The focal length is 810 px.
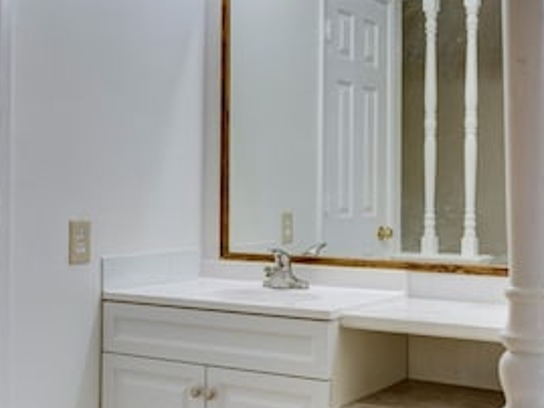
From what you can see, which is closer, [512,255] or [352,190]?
[512,255]

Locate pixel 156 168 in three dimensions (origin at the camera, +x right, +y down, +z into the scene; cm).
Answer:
(-38, -12, 274)

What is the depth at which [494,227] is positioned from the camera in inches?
95.4

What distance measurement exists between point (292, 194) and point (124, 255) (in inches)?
23.9

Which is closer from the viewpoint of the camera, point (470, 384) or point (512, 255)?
point (512, 255)

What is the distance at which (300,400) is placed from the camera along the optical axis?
7.18 feet

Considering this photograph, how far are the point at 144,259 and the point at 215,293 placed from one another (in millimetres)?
292

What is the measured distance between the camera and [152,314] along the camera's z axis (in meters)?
2.45

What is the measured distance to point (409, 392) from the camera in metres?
2.35

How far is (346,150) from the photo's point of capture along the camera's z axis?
271 cm

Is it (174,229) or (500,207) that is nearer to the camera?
(500,207)

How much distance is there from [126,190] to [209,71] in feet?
1.93

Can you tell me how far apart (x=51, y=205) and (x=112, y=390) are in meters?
0.61

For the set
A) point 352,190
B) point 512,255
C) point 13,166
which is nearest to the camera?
point 512,255

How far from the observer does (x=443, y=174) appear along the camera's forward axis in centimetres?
252

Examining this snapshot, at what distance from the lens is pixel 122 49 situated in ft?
8.56

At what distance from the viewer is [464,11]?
248cm

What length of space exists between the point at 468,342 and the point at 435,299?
160 mm

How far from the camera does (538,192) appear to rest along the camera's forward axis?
63 cm

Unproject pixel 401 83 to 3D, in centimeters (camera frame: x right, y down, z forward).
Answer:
(42, -39, 260)

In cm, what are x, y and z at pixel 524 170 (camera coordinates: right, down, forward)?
(20, -3, 63)

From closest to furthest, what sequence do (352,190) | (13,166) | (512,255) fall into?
(512,255)
(13,166)
(352,190)

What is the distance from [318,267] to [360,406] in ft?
2.11
